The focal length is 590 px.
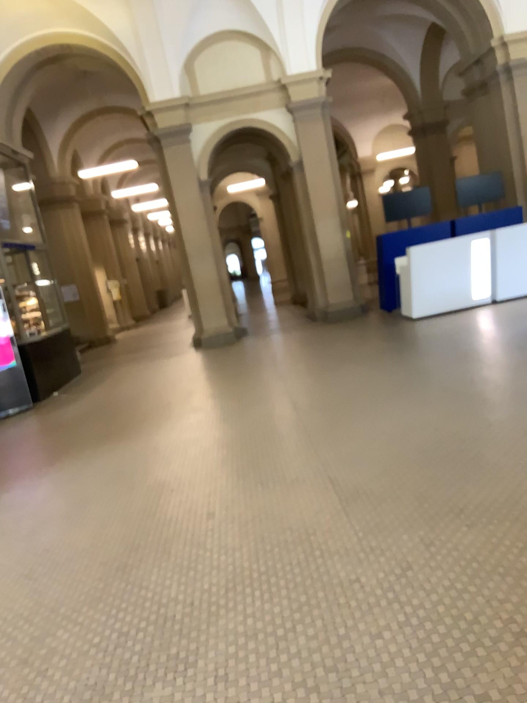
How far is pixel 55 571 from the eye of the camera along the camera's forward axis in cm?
325

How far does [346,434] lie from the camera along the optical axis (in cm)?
453

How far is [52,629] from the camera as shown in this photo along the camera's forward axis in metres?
2.69

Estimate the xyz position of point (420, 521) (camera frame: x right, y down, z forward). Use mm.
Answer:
(781, 865, 2971)

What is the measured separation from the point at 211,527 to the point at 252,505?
0.31 meters

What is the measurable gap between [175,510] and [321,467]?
1000 mm

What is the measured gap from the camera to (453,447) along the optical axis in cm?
386

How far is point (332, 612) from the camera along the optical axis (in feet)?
7.82

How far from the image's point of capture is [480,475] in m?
3.37

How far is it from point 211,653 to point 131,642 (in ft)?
1.29

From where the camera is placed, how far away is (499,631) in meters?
2.09

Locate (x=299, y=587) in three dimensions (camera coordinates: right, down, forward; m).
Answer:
(0.15, 1.05, 2.61)

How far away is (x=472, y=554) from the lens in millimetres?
2592

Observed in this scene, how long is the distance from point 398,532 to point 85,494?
2496 mm

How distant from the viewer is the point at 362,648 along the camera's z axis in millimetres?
2139

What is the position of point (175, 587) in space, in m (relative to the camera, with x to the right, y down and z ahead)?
(-0.42, 1.14, 2.82)
